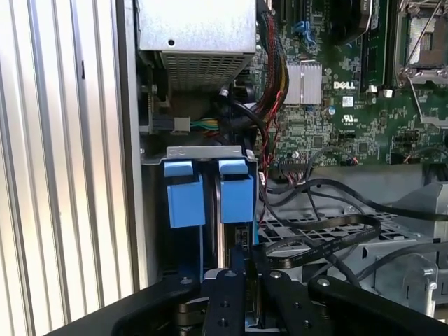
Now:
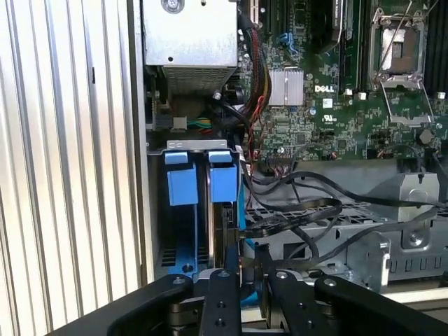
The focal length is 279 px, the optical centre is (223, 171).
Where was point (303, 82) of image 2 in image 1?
[321, 77]
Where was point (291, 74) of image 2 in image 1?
[308, 68]
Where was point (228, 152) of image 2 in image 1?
[243, 161]
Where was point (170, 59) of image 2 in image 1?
[171, 42]
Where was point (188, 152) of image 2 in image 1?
[193, 162]
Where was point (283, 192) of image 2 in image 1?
[297, 201]
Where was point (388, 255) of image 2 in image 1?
[434, 284]
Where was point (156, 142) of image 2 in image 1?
[152, 146]
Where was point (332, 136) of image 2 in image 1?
[352, 139]
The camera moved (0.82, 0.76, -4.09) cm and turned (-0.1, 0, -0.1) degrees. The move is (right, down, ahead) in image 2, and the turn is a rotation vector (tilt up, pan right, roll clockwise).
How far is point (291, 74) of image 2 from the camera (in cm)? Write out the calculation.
In image 1: (308, 68)
Lens distortion: small
Corrected for the turn = (308, 68) rotated by (0.1, 0, 0.1) degrees = (308, 68)
Parallax in x = 308 − 291 = 17 px
Pixels from centre = 308 − 223 = 85 px
Depth = (focal length × move right − pixels from centre × move ahead) ÷ parallax = (279 × 0.82 − 85 × (-4.09)) ÷ 17 = (228.78 − (-347.65)) ÷ 17 = 576.43 ÷ 17 = 33.9 cm
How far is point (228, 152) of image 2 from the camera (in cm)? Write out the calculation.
In image 1: (243, 161)
Lens distortion: small
Corrected for the turn = (243, 161) rotated by (0.1, 0, 0.1) degrees = (243, 161)
Parallax in x = 243 − 228 = 15 px
Pixels from centre = 243 − 223 = 20 px
Depth = (focal length × move right − pixels from centre × move ahead) ÷ parallax = (279 × 0.82 − 20 × (-4.09)) ÷ 15 = (228.78 − (-81.8)) ÷ 15 = 310.58 ÷ 15 = 20.7 cm
